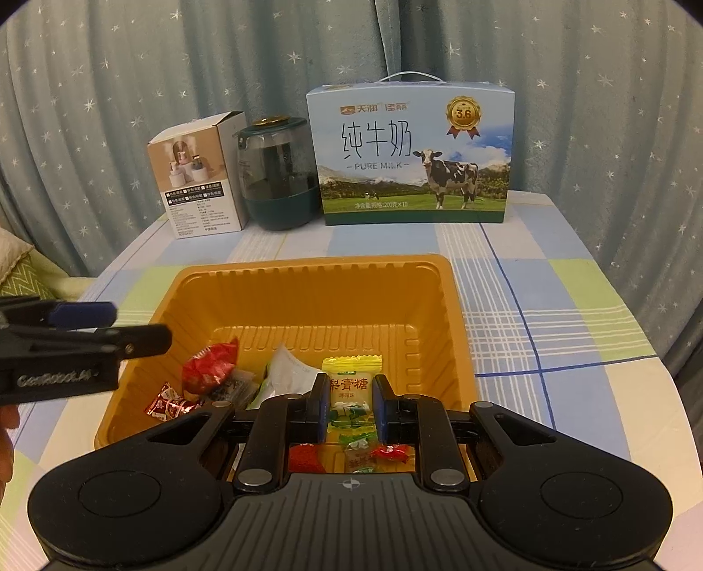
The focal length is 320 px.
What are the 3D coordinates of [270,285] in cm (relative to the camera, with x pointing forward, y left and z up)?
(31.1, 7.7, 1.8)

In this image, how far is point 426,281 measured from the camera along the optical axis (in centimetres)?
28.6

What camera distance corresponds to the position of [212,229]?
0.51m

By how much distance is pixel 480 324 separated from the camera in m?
0.32

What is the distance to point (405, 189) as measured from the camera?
441mm

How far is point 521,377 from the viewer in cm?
26.4

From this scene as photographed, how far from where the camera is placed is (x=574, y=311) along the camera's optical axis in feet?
1.02

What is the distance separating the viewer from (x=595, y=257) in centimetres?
65.7

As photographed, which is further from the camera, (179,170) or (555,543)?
(179,170)

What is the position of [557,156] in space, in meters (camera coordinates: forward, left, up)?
(0.537, -0.434, 0.311)

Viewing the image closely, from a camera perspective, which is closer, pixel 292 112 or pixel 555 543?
pixel 555 543

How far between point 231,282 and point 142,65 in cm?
65.7

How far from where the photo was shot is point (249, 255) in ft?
1.49

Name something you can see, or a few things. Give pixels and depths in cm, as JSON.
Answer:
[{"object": "orange plastic tray", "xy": [308, 281], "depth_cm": 30.4}, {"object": "yellow candy packet", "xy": [352, 387], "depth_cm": 14.2}]

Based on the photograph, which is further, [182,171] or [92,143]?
[92,143]

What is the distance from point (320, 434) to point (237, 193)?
1.576 ft

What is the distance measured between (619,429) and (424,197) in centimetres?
38.3

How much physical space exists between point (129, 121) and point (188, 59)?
9.28 inches
